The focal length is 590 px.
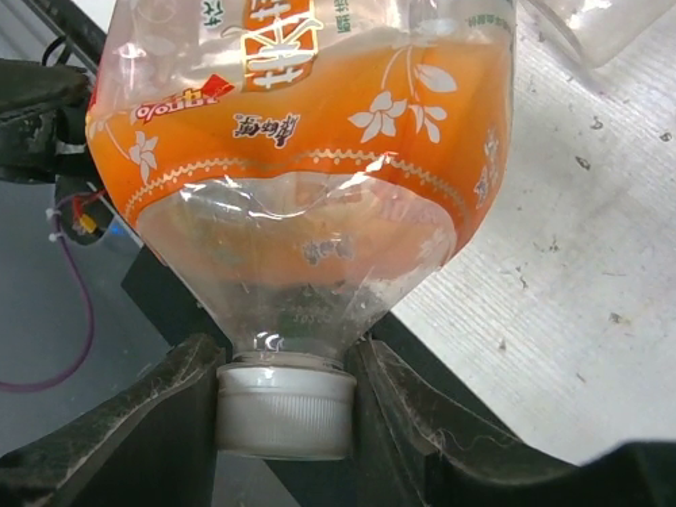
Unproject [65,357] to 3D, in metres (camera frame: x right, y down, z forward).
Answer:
(-0.287, 0.109, 0.594)

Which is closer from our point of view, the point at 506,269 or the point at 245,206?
the point at 245,206

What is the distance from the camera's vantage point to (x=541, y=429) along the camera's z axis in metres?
0.383

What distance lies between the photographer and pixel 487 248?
39.7cm

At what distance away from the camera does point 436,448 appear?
2.94 inches

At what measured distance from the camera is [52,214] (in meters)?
0.593

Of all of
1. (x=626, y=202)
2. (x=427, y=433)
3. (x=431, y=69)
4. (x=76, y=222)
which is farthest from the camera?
(x=76, y=222)

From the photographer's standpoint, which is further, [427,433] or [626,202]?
[626,202]

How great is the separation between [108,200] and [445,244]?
1.600 ft

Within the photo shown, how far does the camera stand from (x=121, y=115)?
0.138 meters

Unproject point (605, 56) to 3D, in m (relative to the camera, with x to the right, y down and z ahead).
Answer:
(0.155, -0.115, 0.355)

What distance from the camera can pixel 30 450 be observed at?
71mm

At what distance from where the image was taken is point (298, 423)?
117 millimetres

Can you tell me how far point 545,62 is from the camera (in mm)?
380

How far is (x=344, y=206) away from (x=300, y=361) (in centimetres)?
3.4

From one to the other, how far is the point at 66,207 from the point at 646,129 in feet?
1.663

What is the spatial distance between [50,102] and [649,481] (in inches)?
6.94

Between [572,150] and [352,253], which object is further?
[572,150]

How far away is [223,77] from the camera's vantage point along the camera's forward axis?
134mm

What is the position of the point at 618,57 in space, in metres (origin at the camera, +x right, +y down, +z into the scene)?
(0.166, -0.116, 0.362)

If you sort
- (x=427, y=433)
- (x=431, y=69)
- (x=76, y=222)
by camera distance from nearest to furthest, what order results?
(x=427, y=433)
(x=431, y=69)
(x=76, y=222)

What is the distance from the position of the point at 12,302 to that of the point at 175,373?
24.71 inches

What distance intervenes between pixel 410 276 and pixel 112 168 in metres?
0.075
